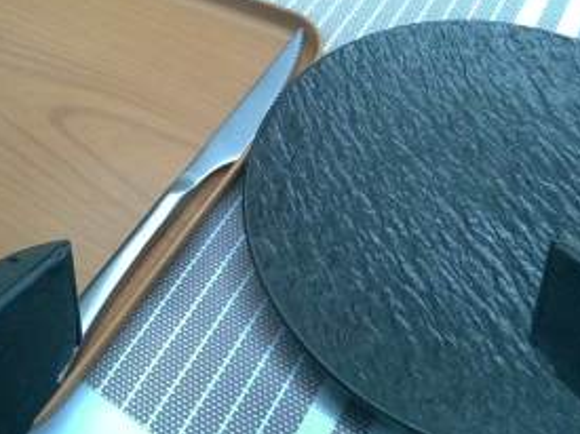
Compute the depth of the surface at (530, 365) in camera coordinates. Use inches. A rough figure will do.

It's 7 inches away.

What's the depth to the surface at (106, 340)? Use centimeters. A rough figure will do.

18 centimeters, roughly.

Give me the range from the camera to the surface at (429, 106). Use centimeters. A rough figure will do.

The depth is 23 centimeters.

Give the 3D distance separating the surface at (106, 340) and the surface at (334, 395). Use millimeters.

I'd say 94 millimeters.

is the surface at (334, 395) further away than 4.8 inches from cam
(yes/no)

yes

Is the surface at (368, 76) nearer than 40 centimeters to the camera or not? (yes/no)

yes

